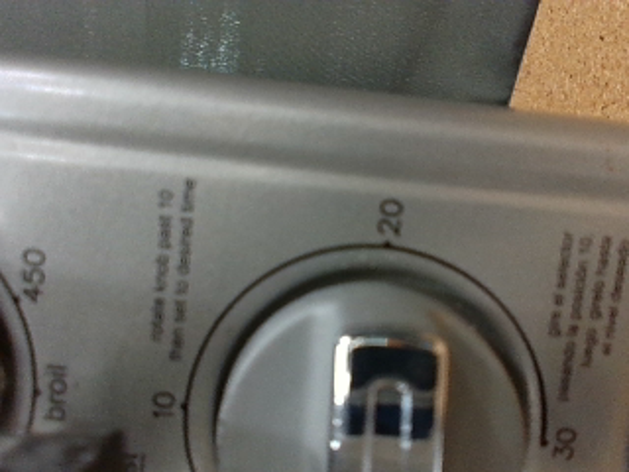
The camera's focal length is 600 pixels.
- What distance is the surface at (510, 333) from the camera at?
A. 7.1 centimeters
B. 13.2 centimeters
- A
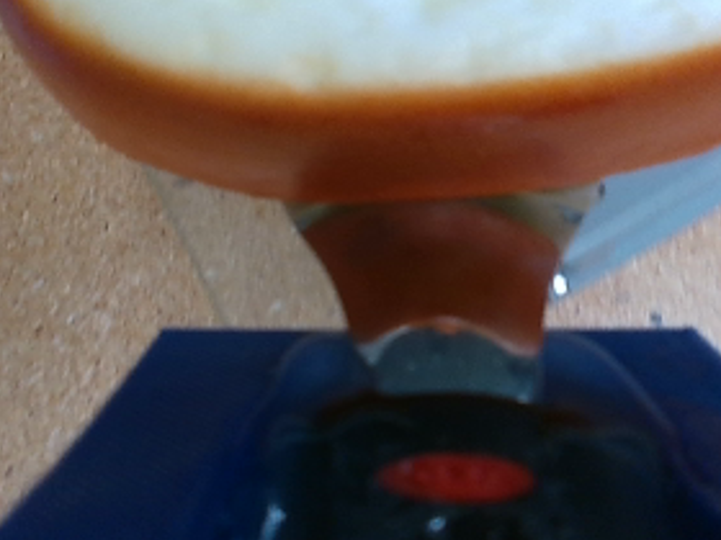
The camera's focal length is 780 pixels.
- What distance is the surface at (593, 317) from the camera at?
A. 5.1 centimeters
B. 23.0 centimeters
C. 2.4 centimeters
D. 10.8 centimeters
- B
